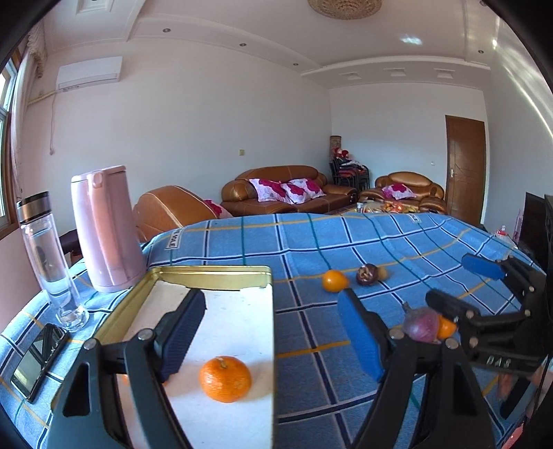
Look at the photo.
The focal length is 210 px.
Checking: how far is pixel column 275, row 191 from my camera right now? [centimeters] Digits only. -> 255.1
What's the depth to pixel column 224, row 255? [centimeters] Digits only. -> 42.0
Pixel column 260, row 60 and pixel column 266, row 395: which one is nearer to the camera? -> pixel column 266, row 395
How far is pixel column 366, row 222 from me, looking through this camera? [centimeters] Digits only. -> 47.4
From where this photo was taken, how far away is pixel column 417, row 110? [centimeters] Digits only. -> 280.6
Judge whether pixel column 254, row 378 lies more than 10 cm away from the camera. -> yep
